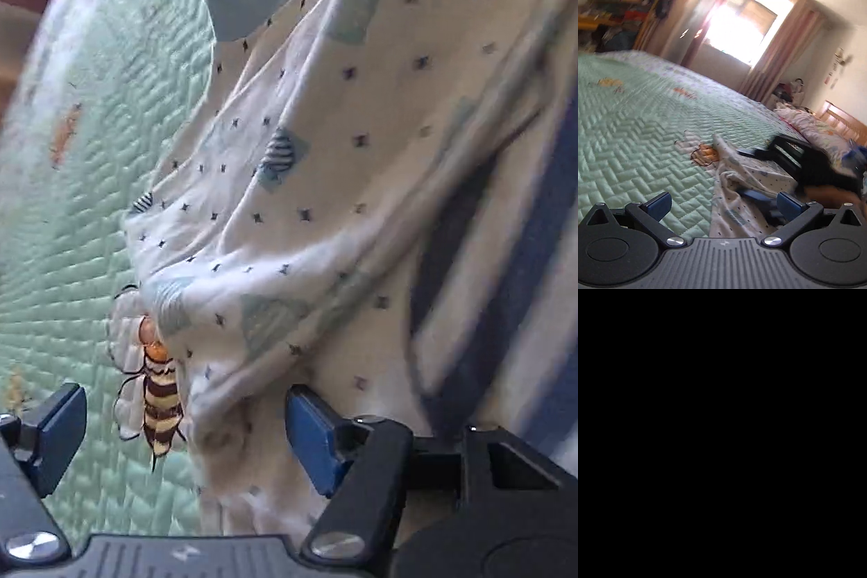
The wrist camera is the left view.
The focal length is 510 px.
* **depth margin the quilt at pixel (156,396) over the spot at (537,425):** 0.156m.
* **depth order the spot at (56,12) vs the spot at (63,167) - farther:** The spot at (56,12).
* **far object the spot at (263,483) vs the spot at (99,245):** The spot at (99,245).
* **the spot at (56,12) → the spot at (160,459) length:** 1.176m.
